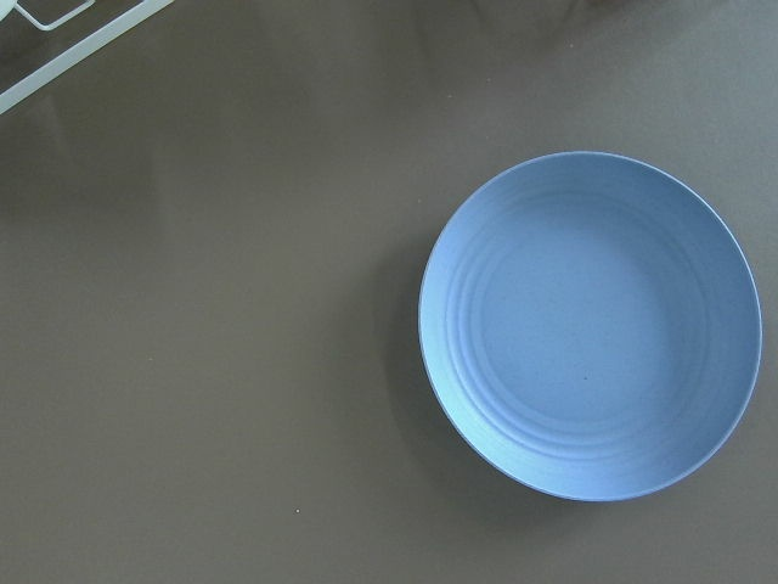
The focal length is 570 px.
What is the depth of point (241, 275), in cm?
38.2
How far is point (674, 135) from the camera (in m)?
0.412
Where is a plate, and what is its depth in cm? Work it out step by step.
Position in the image: (590, 329)
Edges: (590, 152), (590, 500)
Size in pixels = 500 - 152 = 348 px
Physical size ≈ 22.5 cm
Depth = focal length × physical size / size in pixels = 570 × 22.5 / 348 = 36.9 cm
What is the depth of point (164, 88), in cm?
39.7
